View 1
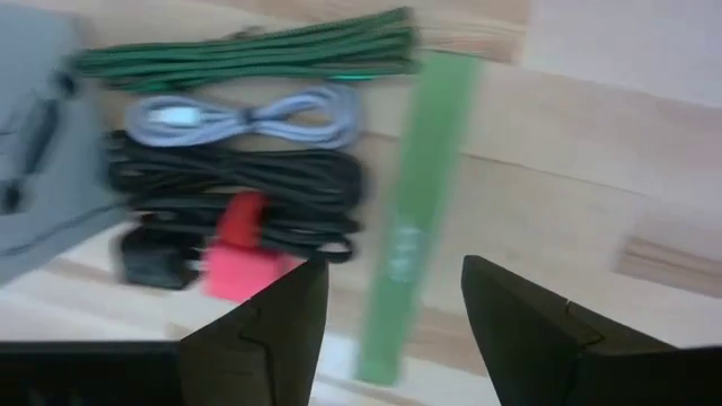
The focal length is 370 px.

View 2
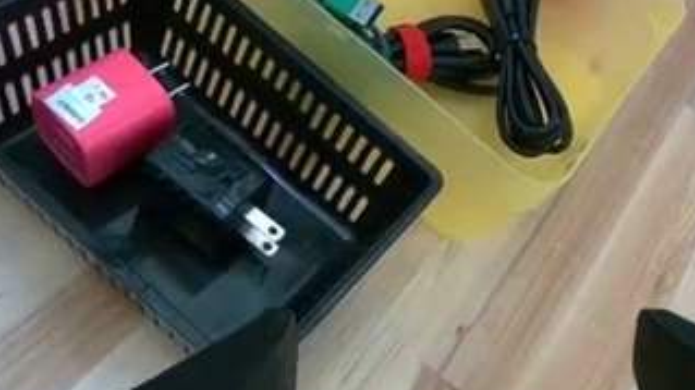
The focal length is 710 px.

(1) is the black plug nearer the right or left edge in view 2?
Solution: left
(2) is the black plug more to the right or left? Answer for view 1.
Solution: left
